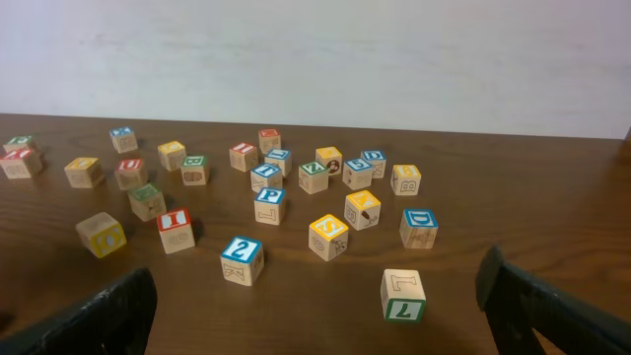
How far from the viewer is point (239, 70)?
0.56m

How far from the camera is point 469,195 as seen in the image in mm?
419

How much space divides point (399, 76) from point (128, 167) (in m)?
0.44

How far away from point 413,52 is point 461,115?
0.488 ft

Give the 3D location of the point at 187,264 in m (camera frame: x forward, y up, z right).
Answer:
(0.315, -0.088, -0.123)

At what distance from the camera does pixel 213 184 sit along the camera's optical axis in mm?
436

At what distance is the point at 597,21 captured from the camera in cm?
48.7

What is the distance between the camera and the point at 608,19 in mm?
485

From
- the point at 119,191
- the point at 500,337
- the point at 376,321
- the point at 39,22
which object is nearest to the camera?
the point at 500,337

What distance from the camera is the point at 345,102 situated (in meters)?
0.58

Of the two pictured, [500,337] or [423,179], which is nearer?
[500,337]

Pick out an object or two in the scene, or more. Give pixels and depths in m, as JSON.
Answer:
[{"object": "yellow-faced cube", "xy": [328, 235], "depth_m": 0.307}]

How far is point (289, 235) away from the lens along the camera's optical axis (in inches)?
13.87

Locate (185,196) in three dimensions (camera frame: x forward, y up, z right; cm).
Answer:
(41.1, -2.7, -16.3)

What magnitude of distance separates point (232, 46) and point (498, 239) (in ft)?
1.60

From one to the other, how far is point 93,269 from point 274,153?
24.5cm

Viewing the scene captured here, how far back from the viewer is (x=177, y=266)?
31.2 centimetres

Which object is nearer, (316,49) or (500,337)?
(500,337)
